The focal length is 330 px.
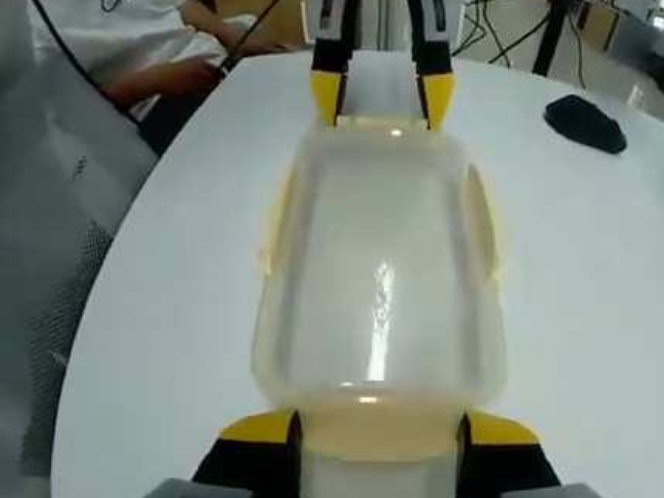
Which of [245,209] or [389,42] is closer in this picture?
[245,209]

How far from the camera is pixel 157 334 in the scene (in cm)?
18.1

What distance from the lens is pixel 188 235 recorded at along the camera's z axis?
8.75 inches

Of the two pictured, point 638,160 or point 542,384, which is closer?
point 542,384

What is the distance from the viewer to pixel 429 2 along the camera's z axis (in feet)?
0.501

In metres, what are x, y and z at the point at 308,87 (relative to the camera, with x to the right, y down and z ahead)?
(-0.030, -0.177, 0.327)

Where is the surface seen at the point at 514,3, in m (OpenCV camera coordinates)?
(1.401, -2.046, 1.779)

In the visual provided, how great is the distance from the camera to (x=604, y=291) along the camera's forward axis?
0.540ft

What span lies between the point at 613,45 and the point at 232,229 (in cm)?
506.1

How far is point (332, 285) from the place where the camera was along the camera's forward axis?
0.503 feet

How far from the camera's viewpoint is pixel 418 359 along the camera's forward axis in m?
0.131

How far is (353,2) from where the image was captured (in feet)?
0.551

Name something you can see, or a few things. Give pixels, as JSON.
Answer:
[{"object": "white table", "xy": [650, 324]}, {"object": "clear plastic container", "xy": [379, 277]}]

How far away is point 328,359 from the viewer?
0.135 m

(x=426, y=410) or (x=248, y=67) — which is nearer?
(x=426, y=410)

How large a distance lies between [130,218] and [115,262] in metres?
0.043

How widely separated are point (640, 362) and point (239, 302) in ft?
0.874

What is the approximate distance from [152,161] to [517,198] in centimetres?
32.9
